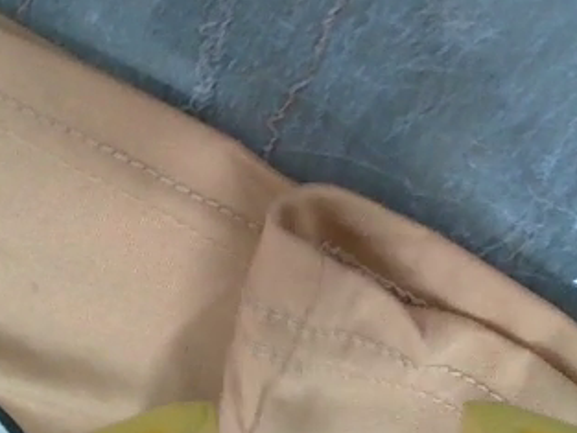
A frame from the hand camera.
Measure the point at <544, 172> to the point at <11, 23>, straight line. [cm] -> 9.3
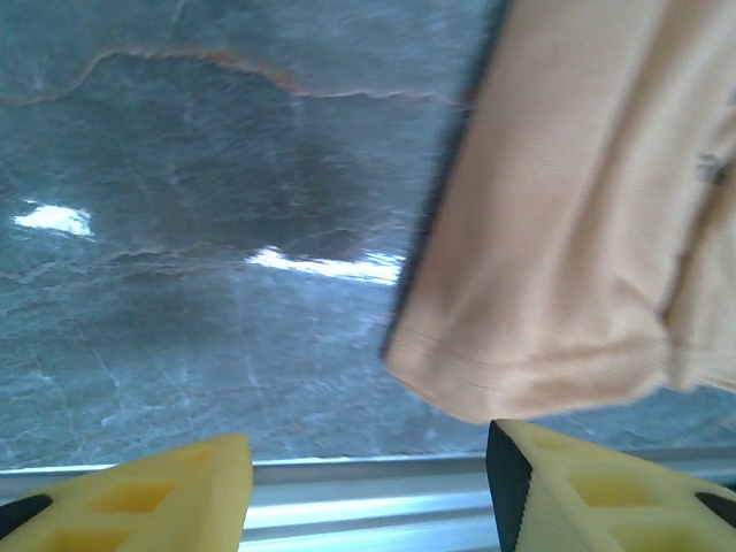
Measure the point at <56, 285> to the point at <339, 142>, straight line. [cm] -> 7.1
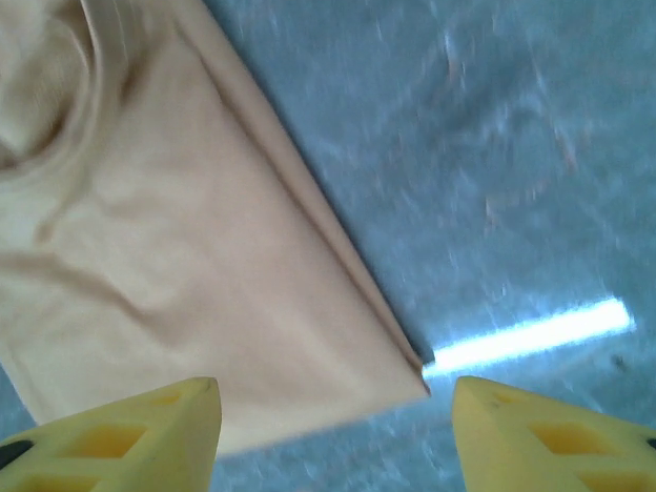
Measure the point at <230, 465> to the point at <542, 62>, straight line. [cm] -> 26.1
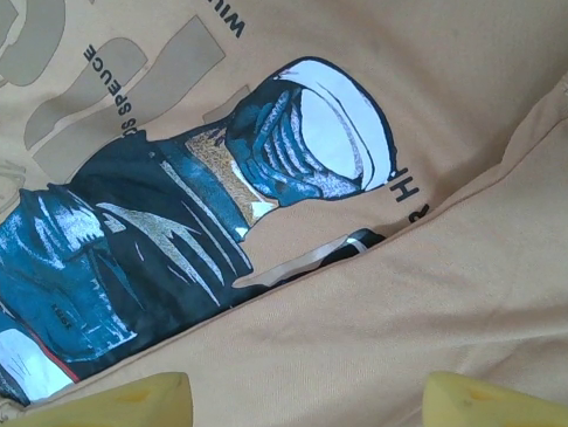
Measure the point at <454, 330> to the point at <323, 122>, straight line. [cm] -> 8.6
